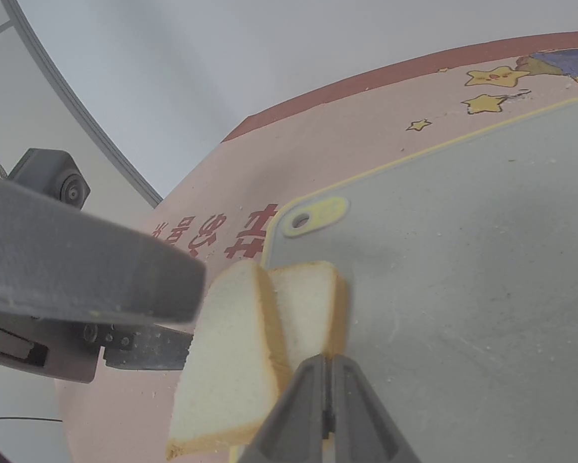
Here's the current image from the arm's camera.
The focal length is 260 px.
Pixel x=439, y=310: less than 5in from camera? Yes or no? Yes.
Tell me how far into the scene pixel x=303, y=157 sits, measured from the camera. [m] 0.252m.
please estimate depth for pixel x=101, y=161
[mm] 386mm.
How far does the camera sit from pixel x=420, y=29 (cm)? 29.4cm.
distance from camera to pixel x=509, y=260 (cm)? 7.7cm.
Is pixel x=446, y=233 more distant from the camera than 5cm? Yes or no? Yes.
